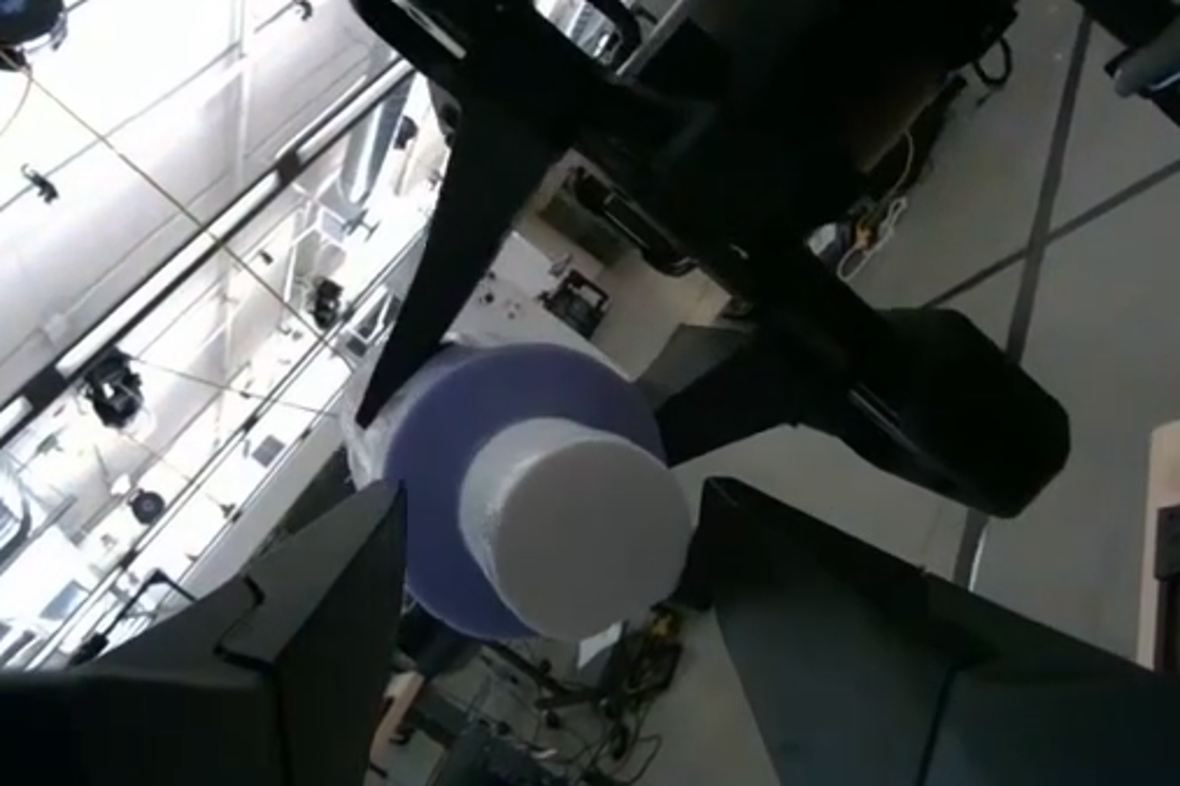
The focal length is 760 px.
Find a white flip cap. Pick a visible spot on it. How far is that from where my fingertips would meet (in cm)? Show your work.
Where the fingertips would meet: at (557, 506), depth ≈ 11.0 cm
White flip cap: at (578, 519), depth ≈ 10.7 cm
Forward = object depth - fingertip depth = 10.7 - 11.0 = -0.3 cm
Right of the fingertips ≈ 0.3 cm
Down from the fingertips ≈ 0.2 cm
Distance = √(forward² + right² + down²) = √((-0.3)² + 0.3² + 0.2²) = 0.5 cm
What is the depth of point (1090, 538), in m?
1.69
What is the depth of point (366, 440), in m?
0.17
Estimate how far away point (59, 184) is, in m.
3.54
